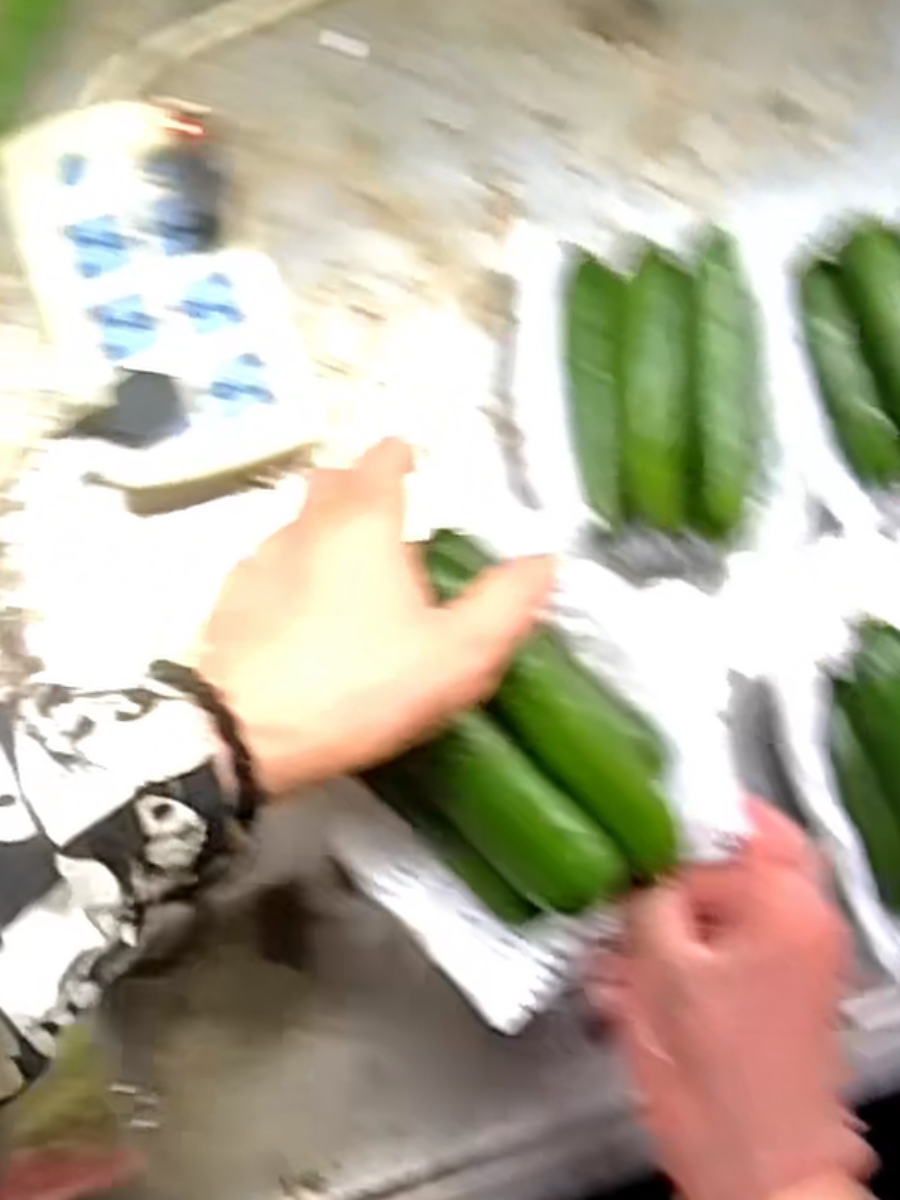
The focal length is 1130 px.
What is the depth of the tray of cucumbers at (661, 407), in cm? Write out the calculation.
Opposite edges: (642, 240), (642, 584)
Real size ~ 16.1 cm
Size in pixels = 584 - 240 = 344 px
Distance from the camera = focal length * real size / size in pixels = 1130 * 16.1 / 344 = 52.9 cm
